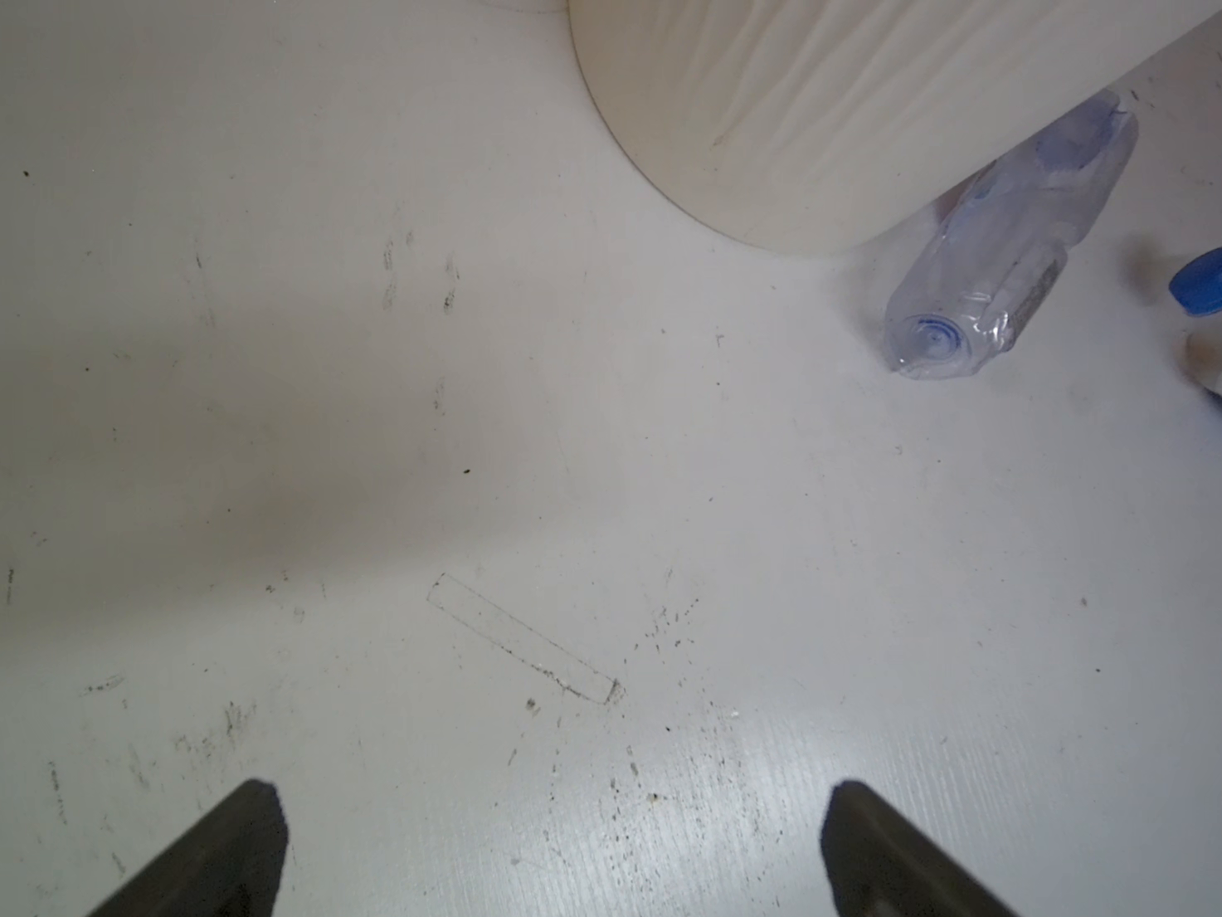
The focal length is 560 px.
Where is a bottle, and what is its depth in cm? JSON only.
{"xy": [969, 295], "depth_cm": 23.8}
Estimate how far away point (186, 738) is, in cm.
19.4
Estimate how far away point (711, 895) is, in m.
0.226
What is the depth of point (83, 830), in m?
0.184
